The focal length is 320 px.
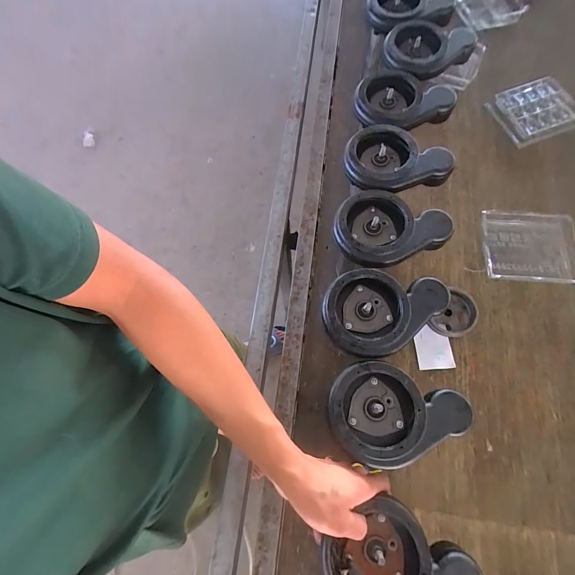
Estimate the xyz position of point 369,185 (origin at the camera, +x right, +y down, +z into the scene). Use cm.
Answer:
(13.0, -16.2, 50.7)

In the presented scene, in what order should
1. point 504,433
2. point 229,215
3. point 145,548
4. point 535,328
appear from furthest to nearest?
point 229,215
point 535,328
point 504,433
point 145,548

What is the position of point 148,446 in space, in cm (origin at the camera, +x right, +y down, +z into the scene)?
(-14.4, 16.5, 33.1)

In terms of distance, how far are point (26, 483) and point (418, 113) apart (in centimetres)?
68.4

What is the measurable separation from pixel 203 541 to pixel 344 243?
1.298m

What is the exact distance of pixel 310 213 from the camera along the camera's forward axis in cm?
69.3

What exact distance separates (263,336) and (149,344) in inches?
12.60

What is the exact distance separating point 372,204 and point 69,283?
0.420 metres

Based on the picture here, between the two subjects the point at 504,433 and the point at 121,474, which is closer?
the point at 121,474

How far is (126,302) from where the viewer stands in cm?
27.8

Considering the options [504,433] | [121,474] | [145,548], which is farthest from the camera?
[504,433]

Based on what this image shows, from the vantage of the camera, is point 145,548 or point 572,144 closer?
point 145,548

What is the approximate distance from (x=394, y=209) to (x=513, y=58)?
2.730 ft

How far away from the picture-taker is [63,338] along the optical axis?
258 millimetres

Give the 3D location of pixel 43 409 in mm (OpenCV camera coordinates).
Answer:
(-181, 91, 236)

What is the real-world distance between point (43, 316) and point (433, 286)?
435 mm

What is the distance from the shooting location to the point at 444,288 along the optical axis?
43.6cm

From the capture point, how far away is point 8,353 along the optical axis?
214 mm

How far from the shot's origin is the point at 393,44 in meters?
0.626

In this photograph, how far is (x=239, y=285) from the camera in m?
1.473

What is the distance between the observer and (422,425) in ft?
1.226

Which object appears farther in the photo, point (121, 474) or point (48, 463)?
point (121, 474)

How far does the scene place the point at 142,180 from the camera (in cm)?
172.9
